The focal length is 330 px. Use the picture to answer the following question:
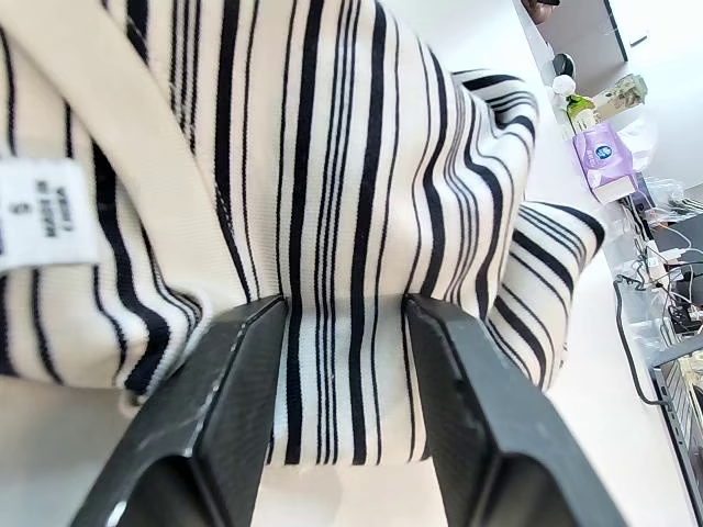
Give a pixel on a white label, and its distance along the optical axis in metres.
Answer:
[40,213], 0.061 metres

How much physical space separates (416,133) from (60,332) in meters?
0.10

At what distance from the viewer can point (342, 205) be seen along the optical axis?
0.316 feet

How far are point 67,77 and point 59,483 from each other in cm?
8.1

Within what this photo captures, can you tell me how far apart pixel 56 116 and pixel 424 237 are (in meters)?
0.09

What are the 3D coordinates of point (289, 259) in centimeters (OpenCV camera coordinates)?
(-1.8, -0.7, 9.9)

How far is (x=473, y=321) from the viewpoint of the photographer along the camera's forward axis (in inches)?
3.03

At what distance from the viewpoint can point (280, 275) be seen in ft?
0.33

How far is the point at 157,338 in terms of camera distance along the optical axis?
6.9 centimetres

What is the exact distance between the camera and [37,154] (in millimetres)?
62

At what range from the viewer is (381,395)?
10.1cm

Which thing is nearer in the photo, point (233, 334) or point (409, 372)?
point (233, 334)

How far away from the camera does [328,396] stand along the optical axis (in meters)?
0.10

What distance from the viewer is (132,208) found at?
74 mm

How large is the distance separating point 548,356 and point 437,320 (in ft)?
0.23

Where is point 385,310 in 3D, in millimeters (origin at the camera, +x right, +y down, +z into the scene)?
(11, 9, 102)

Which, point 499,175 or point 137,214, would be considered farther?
point 499,175
